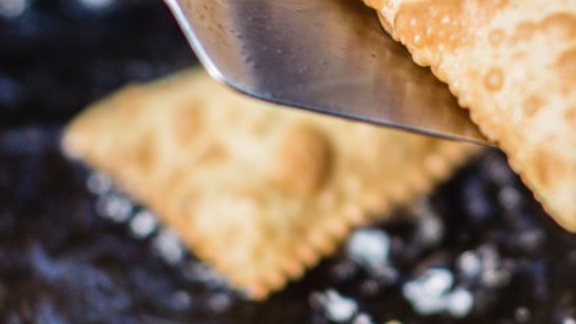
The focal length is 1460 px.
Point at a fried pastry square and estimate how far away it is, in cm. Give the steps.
Pixel: (254, 173)
Edges: (64, 144), (428, 189)
Span in pixels = √((428 - 64)² + (189 - 144)²) = 367 px
Actual span ≈ 12.0 cm
Distance = focal length · actual span / span in pixels = 1460 · 12.0 / 367 = 47.7 cm
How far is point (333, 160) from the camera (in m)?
0.477
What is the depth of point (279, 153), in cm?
47.1
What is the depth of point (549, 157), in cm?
34.0
